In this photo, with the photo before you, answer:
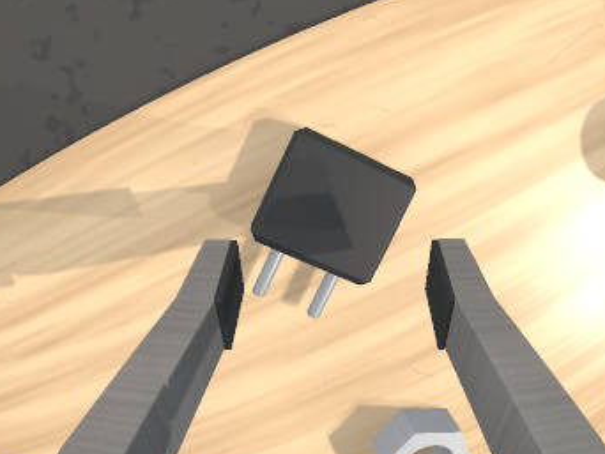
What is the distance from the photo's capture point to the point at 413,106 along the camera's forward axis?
0.496 ft

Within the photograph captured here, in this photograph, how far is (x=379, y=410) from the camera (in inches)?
6.89

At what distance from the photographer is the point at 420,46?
147 mm

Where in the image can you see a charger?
[329,212]

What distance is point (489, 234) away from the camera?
16.3 cm

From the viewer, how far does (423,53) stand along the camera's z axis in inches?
5.81

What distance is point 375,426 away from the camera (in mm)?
177

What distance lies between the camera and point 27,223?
0.487 ft
